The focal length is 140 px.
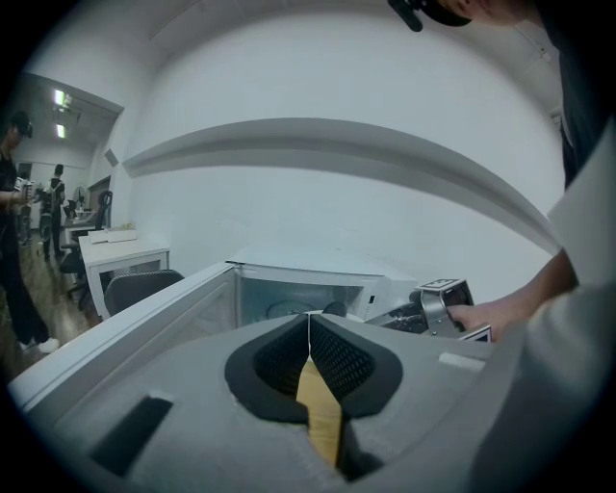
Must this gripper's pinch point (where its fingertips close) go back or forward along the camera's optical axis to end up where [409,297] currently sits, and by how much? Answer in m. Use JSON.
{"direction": "forward", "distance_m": 0.089}

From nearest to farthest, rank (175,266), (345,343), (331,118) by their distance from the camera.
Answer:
(345,343)
(331,118)
(175,266)

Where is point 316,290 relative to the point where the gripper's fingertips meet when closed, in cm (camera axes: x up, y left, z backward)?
(-14.2, -2.4, -49.4)

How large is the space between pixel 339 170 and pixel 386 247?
415 mm

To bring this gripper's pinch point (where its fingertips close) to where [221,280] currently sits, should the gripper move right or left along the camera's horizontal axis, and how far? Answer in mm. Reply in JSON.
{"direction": "left", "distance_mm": 151}

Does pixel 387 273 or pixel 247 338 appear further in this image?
pixel 387 273

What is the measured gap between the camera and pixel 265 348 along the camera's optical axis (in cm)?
6.3

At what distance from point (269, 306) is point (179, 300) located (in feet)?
1.279

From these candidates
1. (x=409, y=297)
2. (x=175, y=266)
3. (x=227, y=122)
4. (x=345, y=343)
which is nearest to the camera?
(x=345, y=343)

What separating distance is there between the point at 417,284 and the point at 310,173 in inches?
23.84

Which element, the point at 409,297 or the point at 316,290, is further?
the point at 316,290

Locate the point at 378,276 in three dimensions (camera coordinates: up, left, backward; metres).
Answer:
(-0.079, -0.171, -0.331)

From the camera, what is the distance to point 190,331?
0.473 feet

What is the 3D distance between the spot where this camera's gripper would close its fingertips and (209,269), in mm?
202

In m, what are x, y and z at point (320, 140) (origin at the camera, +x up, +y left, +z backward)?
(0.506, -0.054, -0.614)

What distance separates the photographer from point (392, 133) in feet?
1.434

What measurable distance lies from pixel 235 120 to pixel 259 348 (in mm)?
814

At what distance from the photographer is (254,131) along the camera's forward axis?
0.579 metres

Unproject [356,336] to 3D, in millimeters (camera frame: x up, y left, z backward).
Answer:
(-52, -27, -72)

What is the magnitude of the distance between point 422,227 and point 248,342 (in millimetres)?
781

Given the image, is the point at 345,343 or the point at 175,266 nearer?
the point at 345,343

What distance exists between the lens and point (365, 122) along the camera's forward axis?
0.425 meters

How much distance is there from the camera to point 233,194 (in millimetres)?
706

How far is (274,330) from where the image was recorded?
0.262 ft

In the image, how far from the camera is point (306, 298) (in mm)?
567

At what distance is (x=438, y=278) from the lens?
0.591 m

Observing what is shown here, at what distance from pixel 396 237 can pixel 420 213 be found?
17.1cm
